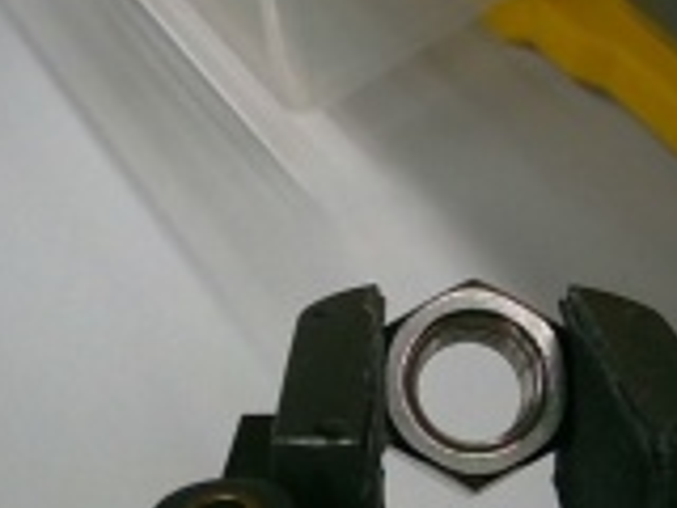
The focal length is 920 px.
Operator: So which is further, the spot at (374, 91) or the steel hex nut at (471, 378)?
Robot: I think the spot at (374, 91).
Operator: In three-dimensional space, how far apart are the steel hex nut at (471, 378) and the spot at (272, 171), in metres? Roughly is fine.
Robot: That's roughly 0.07 m.
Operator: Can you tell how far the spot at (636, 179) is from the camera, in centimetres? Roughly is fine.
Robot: About 23 cm from the camera.
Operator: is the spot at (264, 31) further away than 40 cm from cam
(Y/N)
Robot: N
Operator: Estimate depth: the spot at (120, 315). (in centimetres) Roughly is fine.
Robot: I'd say 22 cm.
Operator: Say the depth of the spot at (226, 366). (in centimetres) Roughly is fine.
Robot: Its depth is about 21 cm.
